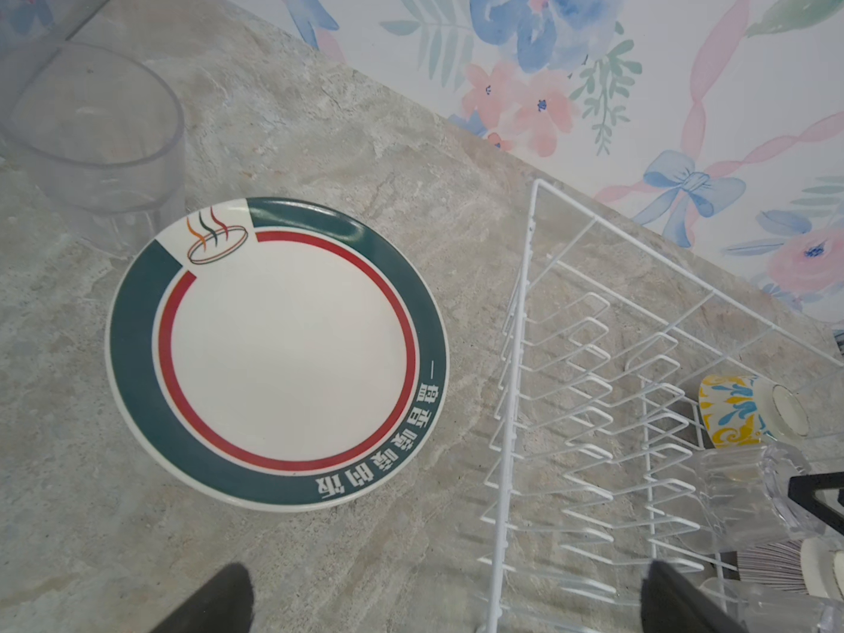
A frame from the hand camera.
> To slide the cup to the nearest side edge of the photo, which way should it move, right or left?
Left
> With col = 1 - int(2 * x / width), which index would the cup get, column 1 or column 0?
Column 1
